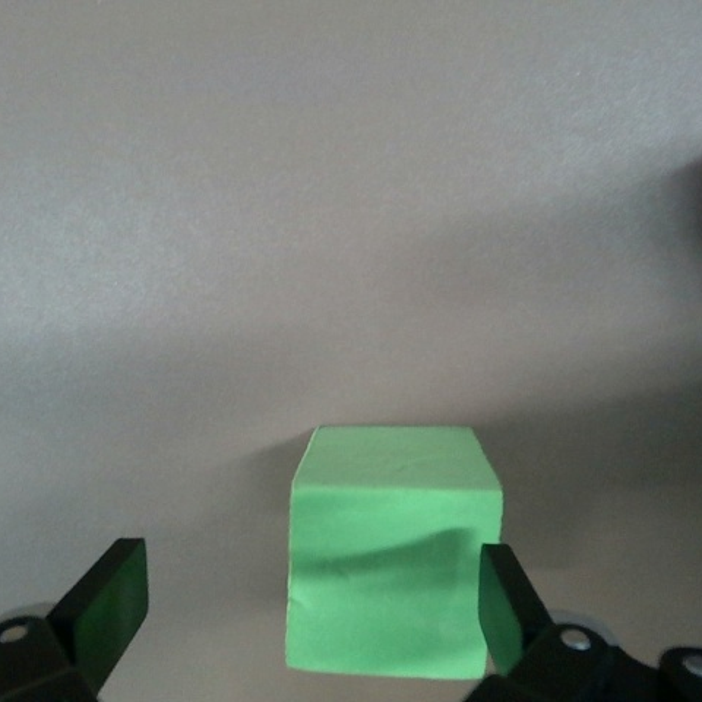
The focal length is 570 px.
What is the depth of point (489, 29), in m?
0.19
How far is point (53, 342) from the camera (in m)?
0.21
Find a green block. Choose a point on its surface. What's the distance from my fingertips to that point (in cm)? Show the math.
Where the fingertips would meet: pixel (314, 571), depth ≈ 16.4 cm
Green block: pixel (395, 505), depth ≈ 15.6 cm
Ahead = object depth - fingertip depth = 15.6 - 16.4 = -0.8 cm
Right of the fingertips ≈ 2.3 cm
Down from the fingertips ≈ -2.1 cm
Distance = √(ahead² + right² + down²) = √((-0.8)² + 2.3² + (-2.1)²) = 3.2 cm
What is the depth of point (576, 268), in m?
0.20
